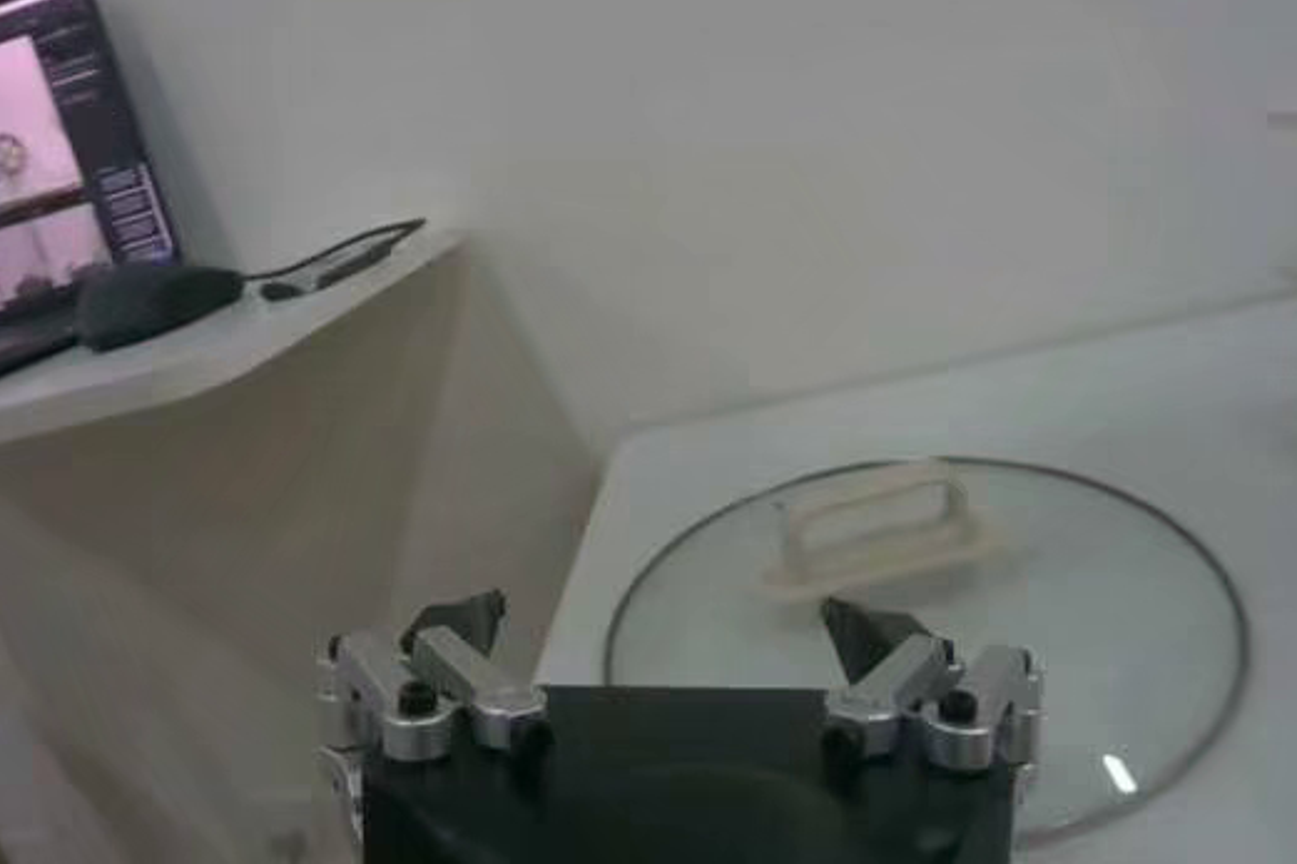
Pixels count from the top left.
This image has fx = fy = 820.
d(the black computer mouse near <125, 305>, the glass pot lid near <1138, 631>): 52cm.
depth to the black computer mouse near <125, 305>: 45cm.
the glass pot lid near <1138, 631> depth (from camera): 34cm.
